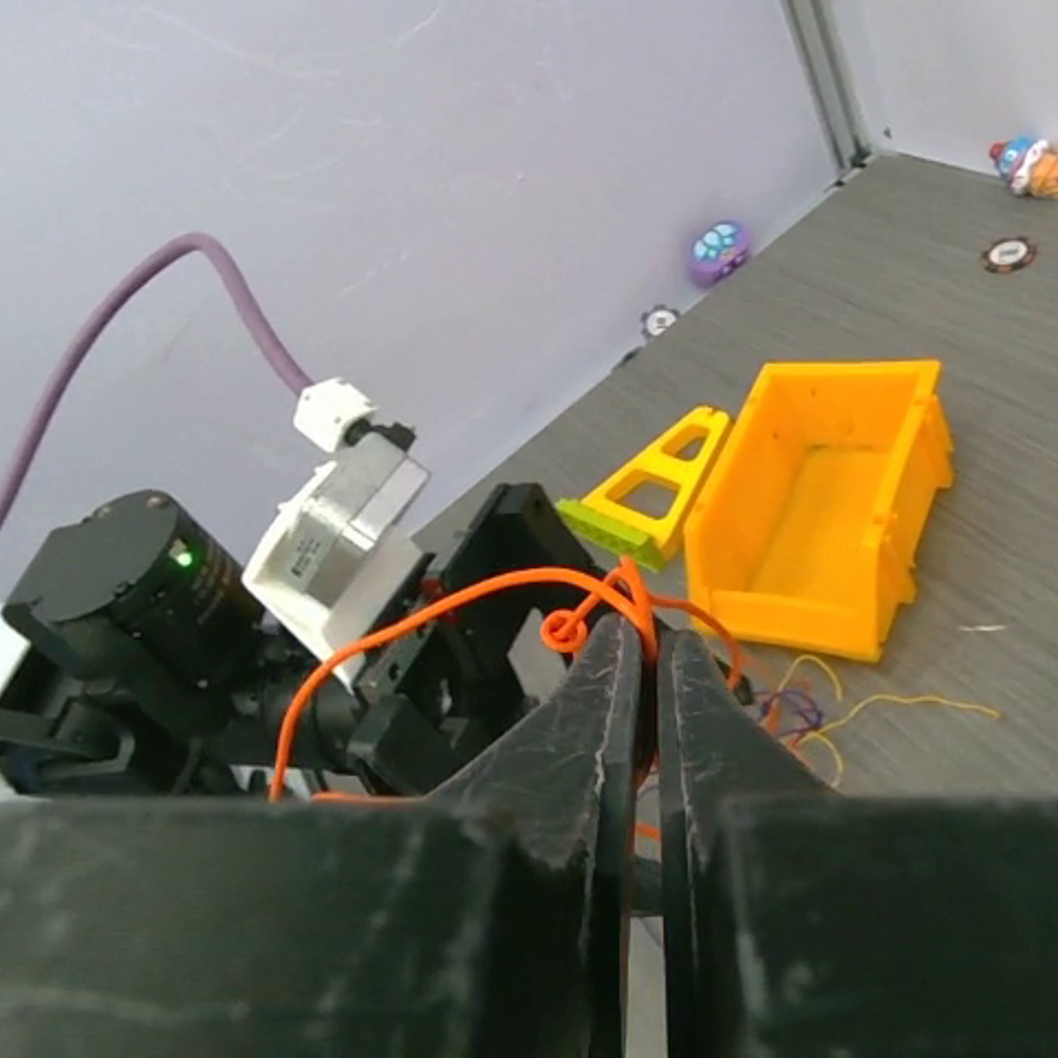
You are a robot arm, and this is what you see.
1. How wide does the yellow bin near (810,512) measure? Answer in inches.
~5.1 inches
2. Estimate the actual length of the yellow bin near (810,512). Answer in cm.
~18.2 centimeters
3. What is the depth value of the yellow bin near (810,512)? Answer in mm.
~638 millimeters
